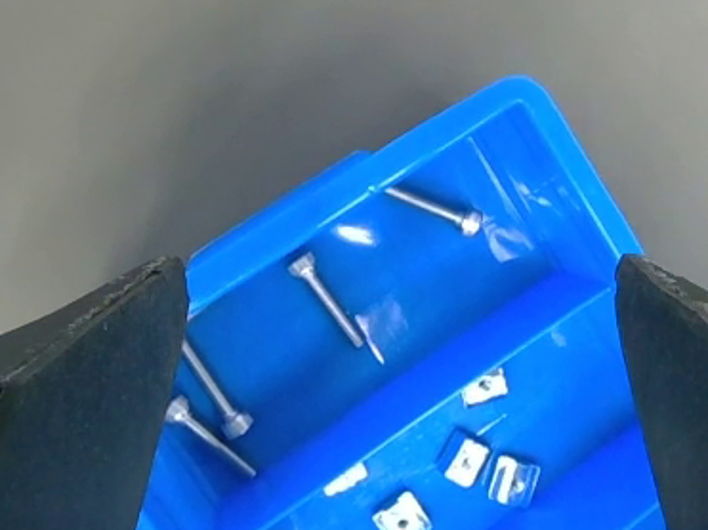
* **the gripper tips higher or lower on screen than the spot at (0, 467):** higher
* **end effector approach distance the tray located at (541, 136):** 9.9cm
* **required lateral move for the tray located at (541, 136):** right
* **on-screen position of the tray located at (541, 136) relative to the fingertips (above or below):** above
